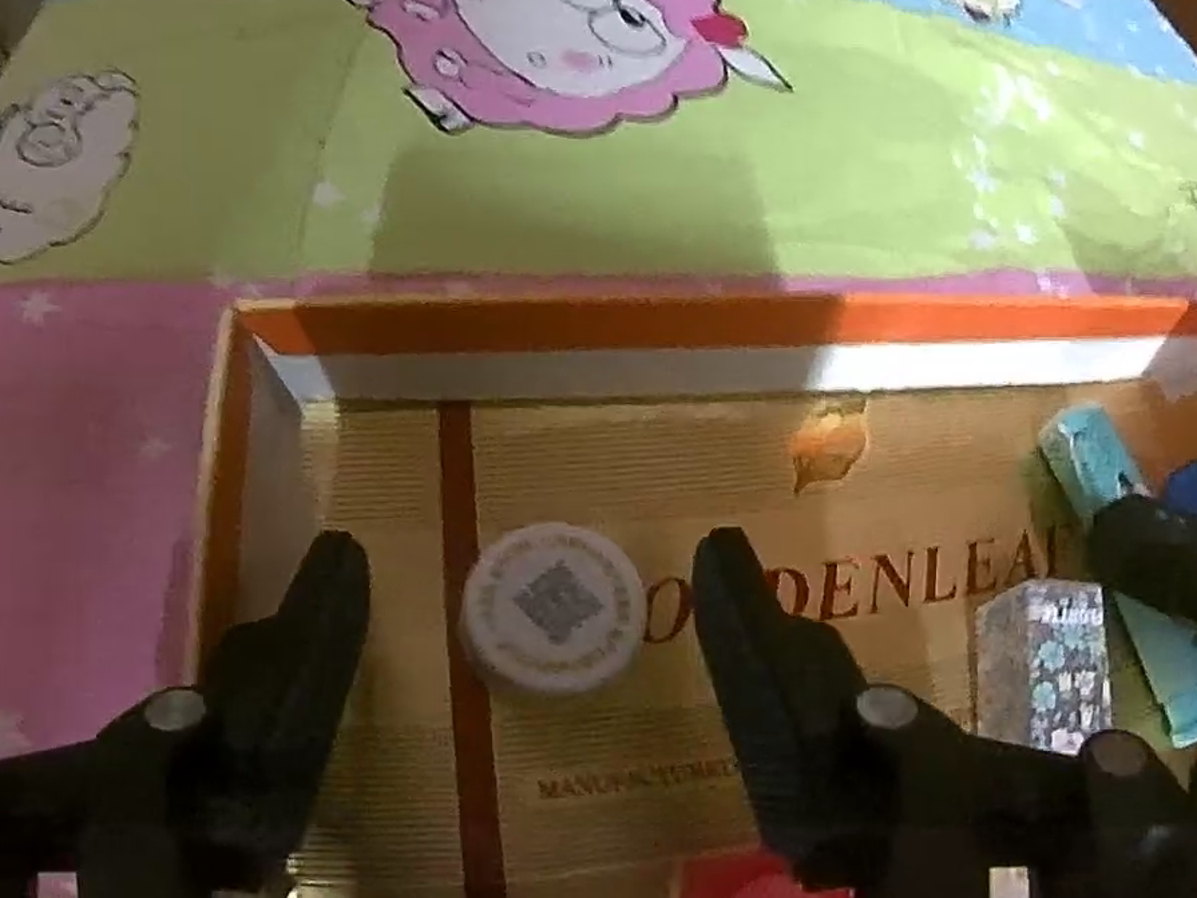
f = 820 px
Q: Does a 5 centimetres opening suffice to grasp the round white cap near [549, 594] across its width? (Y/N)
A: Y
